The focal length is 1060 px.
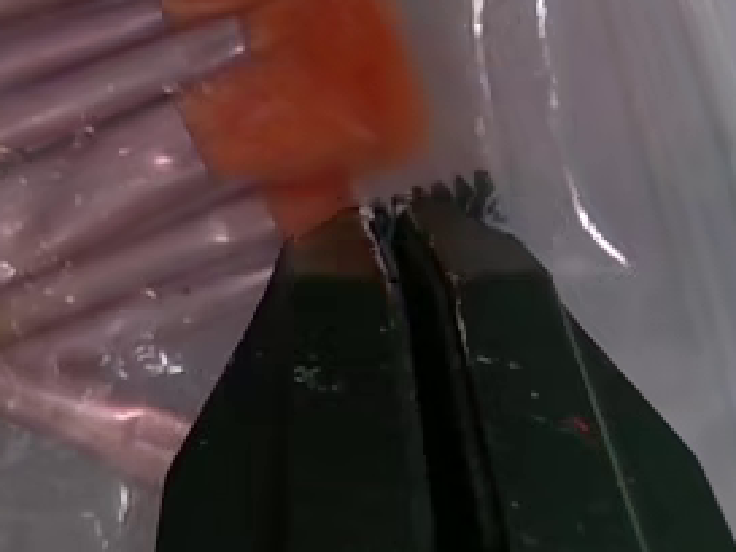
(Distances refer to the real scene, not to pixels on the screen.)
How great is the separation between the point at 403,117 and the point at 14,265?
0.043 metres

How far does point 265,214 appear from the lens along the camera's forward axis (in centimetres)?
11.1

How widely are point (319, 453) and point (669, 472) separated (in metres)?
0.021

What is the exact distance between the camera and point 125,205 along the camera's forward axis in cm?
10.9

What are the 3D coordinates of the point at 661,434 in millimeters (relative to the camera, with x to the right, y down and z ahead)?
(18, 10, 68)

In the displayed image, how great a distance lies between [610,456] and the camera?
0.065m

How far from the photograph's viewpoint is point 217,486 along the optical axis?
6.4 centimetres

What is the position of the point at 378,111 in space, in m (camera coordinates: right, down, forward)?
(0.001, -0.017, 0.108)

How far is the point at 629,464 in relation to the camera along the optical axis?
6.5cm

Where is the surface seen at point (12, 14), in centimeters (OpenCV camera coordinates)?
(-3.9, -2.8, 11.0)

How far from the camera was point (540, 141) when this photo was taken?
114 millimetres

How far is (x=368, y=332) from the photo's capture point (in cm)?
7.1

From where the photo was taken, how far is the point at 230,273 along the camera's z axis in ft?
0.369

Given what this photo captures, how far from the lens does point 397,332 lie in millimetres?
71

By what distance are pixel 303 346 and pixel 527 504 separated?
0.057ft
